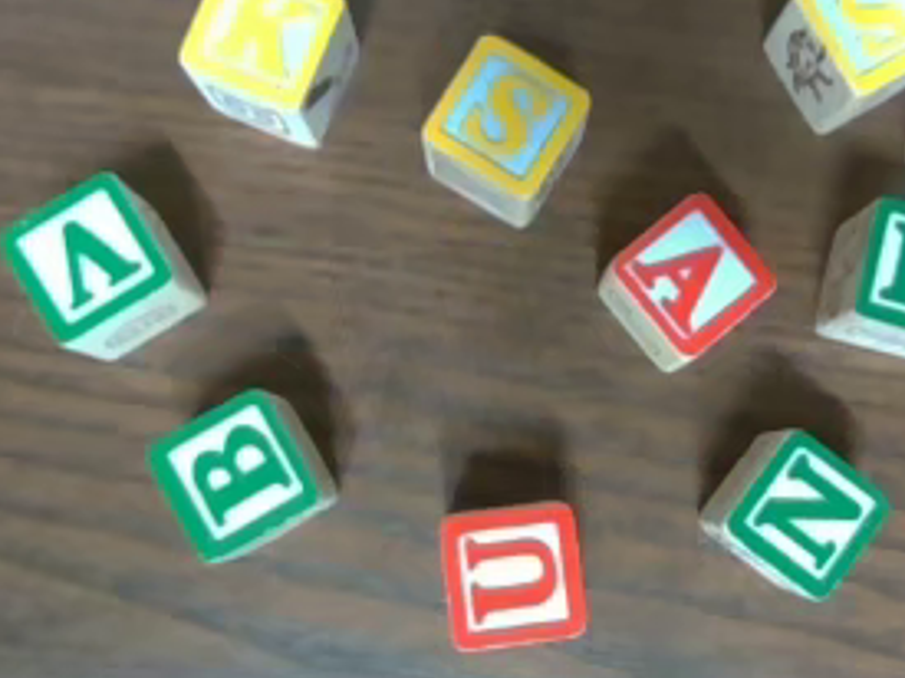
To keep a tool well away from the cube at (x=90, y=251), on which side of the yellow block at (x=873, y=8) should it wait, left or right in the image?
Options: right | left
right
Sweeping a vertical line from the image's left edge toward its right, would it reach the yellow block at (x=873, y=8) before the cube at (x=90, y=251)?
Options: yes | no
no
